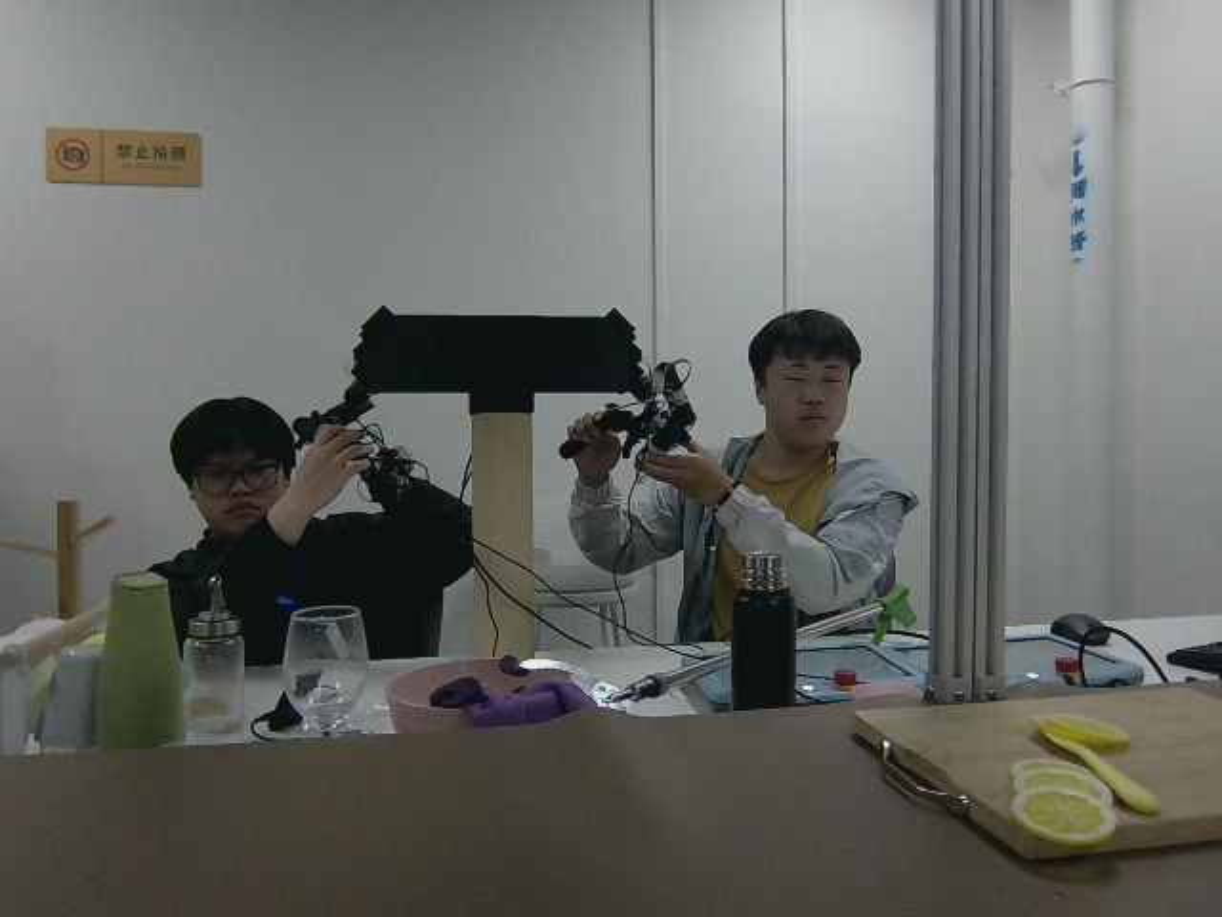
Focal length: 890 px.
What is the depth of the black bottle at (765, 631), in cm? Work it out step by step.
True span ≈ 6.5 cm
Opposite edges: (734, 631), (795, 631)
Span in pixels = 795 − 734 = 61 px
Distance = focal length × true span / span in pixels = 890 × 6.5 / 61 = 94.8 cm
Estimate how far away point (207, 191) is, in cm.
248.9
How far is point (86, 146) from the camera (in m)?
2.427
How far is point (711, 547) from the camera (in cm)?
171.4
